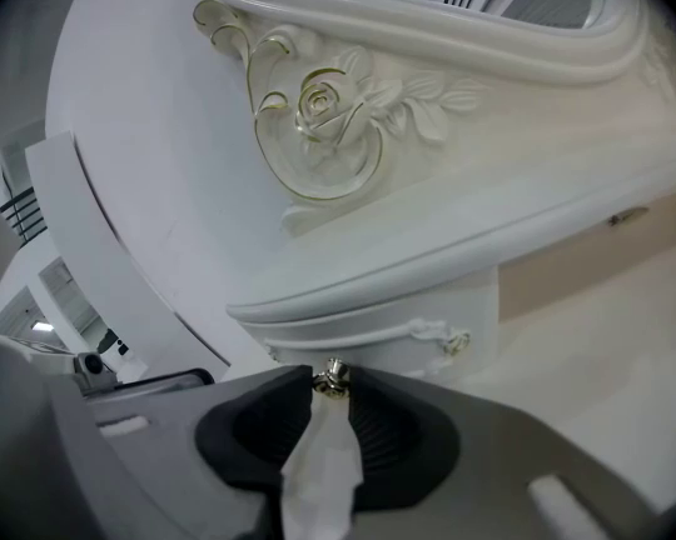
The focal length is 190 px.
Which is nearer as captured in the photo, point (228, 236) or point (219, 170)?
point (219, 170)

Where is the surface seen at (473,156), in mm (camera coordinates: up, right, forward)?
(98, 118, 130)

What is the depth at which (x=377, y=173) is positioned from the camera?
162 millimetres

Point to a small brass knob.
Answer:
[331, 375]

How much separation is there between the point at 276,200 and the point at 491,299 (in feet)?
0.87

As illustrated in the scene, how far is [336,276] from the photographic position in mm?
82

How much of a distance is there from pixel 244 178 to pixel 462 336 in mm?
309

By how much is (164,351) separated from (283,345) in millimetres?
877

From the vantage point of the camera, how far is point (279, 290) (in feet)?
0.35

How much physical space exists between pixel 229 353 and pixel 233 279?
502 mm

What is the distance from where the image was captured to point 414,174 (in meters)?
0.16

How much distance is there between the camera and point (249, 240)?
1.011 ft

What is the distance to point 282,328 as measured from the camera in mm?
111

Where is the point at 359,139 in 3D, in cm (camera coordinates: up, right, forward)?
(11.4, 2.0, 14.6)

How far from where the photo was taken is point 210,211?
0.30 metres

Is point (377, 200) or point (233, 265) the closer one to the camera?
point (377, 200)

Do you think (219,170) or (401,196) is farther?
(219,170)

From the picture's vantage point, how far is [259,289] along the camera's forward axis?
0.427 ft
